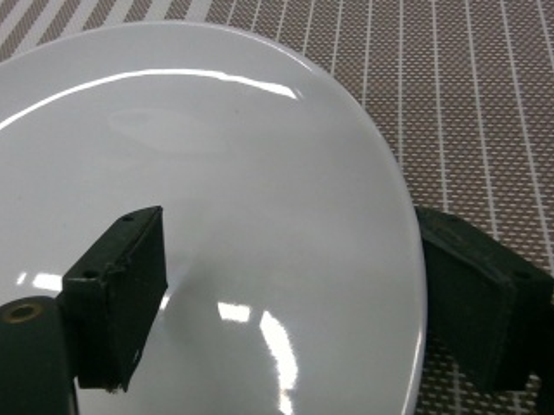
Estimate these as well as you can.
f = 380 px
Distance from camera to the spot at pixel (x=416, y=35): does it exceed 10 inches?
no
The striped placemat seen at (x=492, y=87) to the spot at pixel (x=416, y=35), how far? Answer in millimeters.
37
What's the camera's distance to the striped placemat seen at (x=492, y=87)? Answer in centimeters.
13.7
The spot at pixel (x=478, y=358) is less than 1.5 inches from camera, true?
no
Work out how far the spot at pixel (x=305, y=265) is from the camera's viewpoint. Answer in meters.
0.106
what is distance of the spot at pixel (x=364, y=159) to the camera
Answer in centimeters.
10.8
